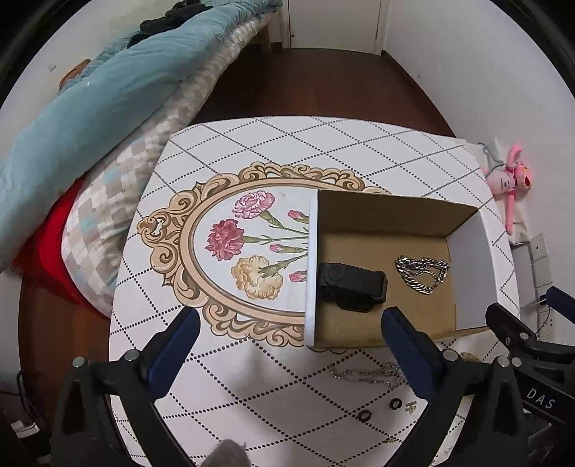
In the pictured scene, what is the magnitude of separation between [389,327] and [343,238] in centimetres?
14.0

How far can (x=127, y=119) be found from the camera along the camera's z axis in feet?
0.871

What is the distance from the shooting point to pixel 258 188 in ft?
0.851

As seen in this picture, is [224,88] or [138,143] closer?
[138,143]

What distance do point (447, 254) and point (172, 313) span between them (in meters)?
0.321

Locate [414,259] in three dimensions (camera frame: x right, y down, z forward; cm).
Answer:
(13.7, 1.8, 21.3)

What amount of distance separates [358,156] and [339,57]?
5.976ft

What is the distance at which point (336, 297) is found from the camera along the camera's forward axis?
18.7cm

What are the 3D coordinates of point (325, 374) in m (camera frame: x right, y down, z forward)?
(0.034, 0.123, 0.179)

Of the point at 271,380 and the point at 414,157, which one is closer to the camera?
the point at 271,380

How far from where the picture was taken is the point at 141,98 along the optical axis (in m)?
0.269

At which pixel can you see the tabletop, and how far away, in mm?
[294, 147], 285 mm

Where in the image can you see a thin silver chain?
(366, 373)

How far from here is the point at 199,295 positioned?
0.697 feet

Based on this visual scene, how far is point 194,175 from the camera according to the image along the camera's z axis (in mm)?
274

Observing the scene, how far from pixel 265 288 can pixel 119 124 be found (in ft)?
1.215

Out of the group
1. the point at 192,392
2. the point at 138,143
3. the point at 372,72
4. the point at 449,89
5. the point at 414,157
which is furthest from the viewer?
the point at 372,72

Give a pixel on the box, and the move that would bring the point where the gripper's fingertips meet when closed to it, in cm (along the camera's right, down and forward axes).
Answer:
(311,266), offset (1.5, -2.0, 1.7)

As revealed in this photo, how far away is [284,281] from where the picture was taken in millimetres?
216

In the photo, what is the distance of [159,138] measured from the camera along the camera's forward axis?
33.1 centimetres
